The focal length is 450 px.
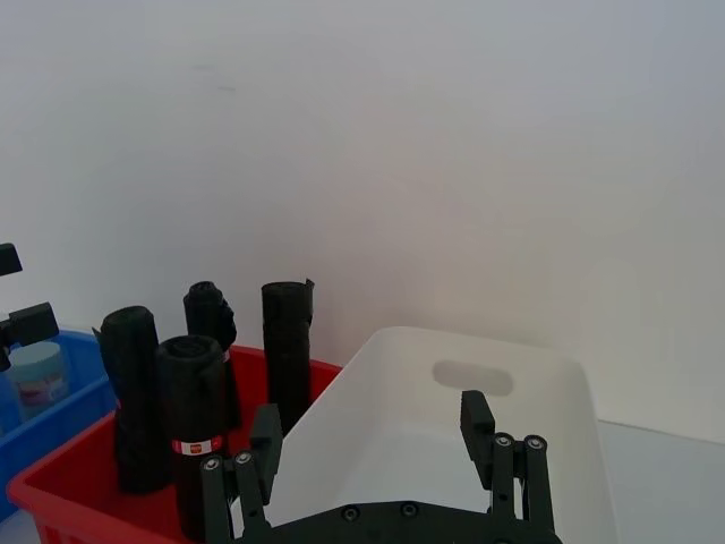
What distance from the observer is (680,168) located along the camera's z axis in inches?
15.89

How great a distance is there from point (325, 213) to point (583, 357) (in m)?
0.330

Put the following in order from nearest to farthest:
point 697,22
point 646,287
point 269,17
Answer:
point 697,22, point 646,287, point 269,17

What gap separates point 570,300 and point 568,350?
0.059 metres

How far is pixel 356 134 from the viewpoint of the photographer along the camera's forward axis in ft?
1.587

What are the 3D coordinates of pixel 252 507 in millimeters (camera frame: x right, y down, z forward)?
(-30, 66, 125)

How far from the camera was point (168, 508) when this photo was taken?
14.81 inches

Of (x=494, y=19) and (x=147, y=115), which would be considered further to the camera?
(x=147, y=115)

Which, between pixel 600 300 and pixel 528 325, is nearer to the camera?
pixel 600 300

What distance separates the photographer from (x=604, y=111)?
16.05 inches

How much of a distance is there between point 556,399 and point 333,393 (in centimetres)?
20.6

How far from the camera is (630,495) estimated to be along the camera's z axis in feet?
1.328

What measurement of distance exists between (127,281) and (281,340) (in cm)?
34.4

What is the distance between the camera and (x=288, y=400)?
1.474ft

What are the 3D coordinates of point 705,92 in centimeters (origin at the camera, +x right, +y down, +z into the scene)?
(29.7, -15.5, 38.1)

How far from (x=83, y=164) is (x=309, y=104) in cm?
34.6

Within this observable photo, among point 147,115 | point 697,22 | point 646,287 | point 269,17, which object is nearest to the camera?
point 697,22

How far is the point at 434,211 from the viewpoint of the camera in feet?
1.588

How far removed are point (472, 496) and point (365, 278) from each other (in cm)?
25.6

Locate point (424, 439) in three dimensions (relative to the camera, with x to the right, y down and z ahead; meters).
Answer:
(0.066, 0.171, 0.458)

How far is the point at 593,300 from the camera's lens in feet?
1.520

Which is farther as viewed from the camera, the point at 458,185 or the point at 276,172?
the point at 276,172

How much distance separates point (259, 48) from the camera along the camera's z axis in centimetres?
48.6
